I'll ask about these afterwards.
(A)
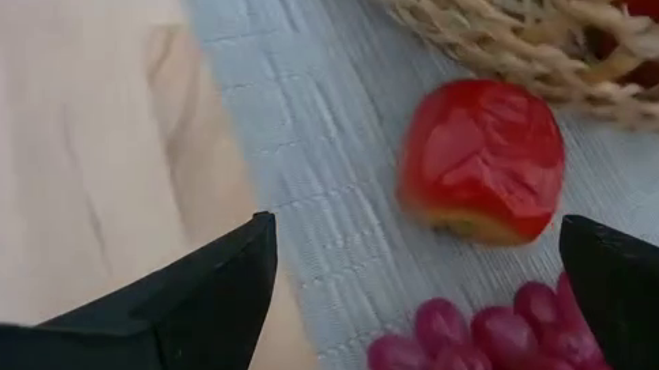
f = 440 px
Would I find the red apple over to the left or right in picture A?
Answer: Right
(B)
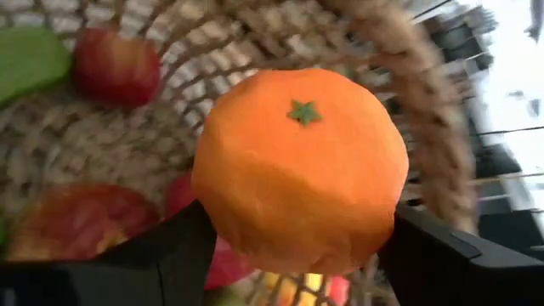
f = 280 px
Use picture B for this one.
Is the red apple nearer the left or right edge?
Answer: Left
